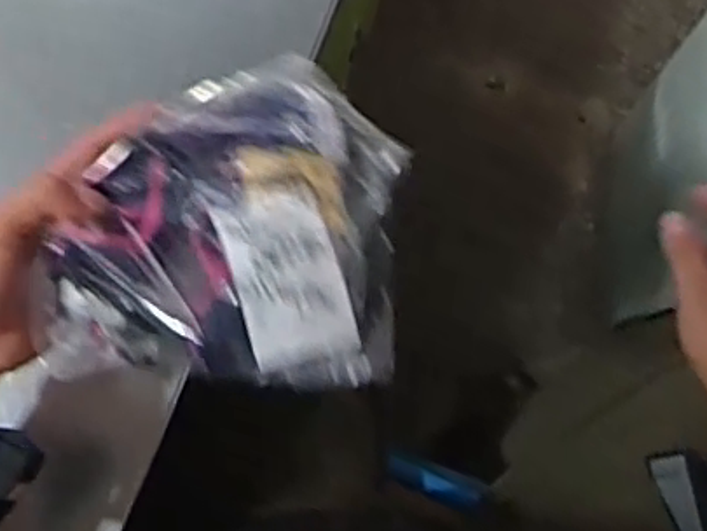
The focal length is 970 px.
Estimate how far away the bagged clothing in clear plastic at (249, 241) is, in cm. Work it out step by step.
Edge pixels: (44, 241), (390, 241)
Physical span: about 17.5 cm
Apparent span = 390 - 44 = 346 px
Distance = focal length * physical span / apparent span = 970 * 17.5 / 346 = 49.1 cm
